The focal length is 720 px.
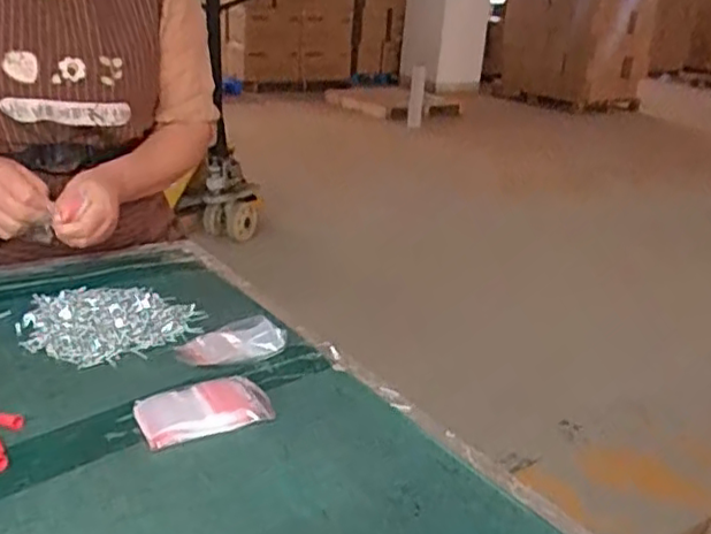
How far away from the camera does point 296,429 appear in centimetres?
64.6

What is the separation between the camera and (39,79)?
37.15 inches

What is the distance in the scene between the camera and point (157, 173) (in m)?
1.093

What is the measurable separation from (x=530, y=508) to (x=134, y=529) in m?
0.309

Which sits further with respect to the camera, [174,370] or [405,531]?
[174,370]

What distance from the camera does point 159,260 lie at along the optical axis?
1.003 m

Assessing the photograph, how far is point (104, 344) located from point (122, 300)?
88 mm

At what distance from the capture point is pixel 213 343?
774 millimetres

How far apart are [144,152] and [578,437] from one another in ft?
5.021

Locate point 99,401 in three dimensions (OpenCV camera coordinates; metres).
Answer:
(-0.235, 0.123, 0.662)

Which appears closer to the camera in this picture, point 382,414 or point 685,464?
point 382,414

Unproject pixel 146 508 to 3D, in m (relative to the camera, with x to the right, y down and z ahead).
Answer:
(-0.156, 0.180, 0.538)

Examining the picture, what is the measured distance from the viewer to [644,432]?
1969 millimetres

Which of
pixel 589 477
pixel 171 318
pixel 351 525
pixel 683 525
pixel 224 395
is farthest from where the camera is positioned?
pixel 589 477

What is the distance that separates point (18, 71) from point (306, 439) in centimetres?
65.8

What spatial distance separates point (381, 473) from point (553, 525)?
0.142m

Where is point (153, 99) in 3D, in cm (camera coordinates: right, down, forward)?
(-30.6, -25.4, 109.2)

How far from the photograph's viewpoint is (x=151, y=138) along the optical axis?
1.086m

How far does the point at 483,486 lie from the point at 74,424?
358 millimetres

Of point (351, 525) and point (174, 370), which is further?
point (174, 370)

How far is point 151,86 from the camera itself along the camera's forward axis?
3.531 feet

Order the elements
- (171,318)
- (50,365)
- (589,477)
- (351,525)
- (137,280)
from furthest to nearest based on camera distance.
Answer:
(589,477) > (137,280) > (171,318) > (50,365) > (351,525)

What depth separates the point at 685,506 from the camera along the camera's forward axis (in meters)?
1.720
